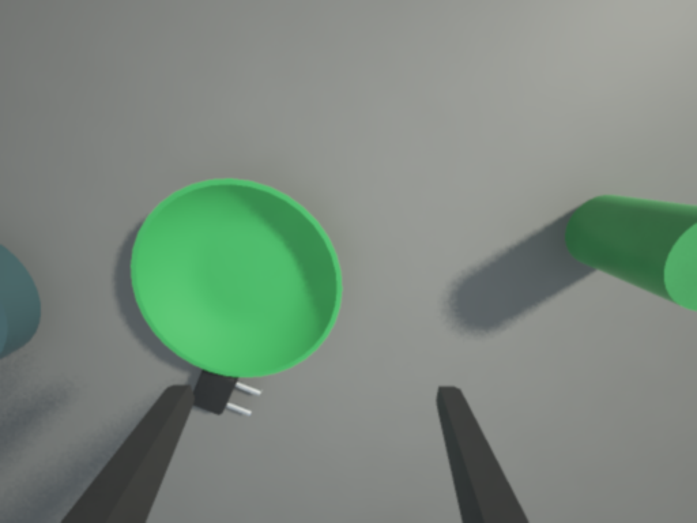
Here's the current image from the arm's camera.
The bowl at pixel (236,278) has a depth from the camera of 8.8in.
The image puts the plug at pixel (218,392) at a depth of 9.3in.
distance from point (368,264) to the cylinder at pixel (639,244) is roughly 5.5in
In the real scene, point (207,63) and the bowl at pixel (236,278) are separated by 5.0in, point to point.
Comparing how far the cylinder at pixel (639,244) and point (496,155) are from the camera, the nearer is the cylinder at pixel (639,244).
